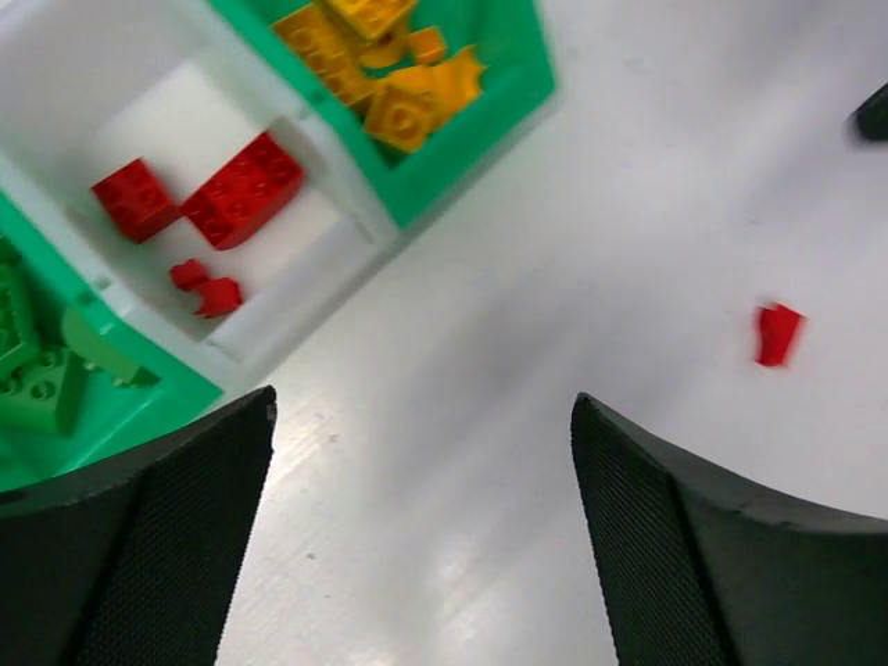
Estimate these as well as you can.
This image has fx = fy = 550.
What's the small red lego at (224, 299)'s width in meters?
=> 0.020 meters
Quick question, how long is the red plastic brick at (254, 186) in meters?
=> 0.061 meters
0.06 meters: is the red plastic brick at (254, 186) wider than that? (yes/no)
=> No
